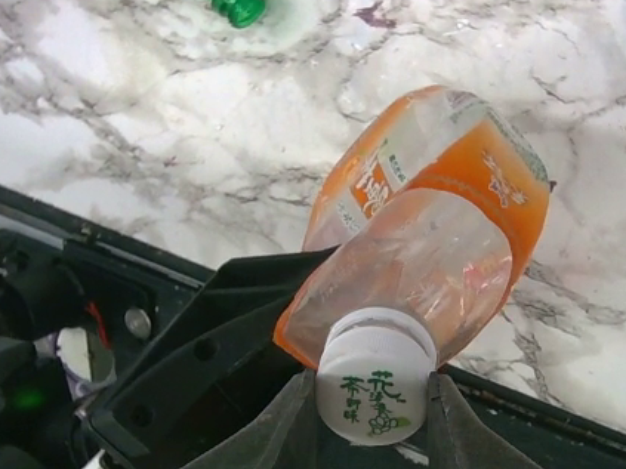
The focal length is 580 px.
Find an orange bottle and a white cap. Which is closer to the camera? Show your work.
Orange bottle: at (432, 206), depth ≈ 18.2 cm
White cap: at (381, 354), depth ≈ 14.3 cm
Depths: 14.3 < 18.2
Answer: white cap
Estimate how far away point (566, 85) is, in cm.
32.3
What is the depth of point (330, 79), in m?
0.377
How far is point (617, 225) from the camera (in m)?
0.339
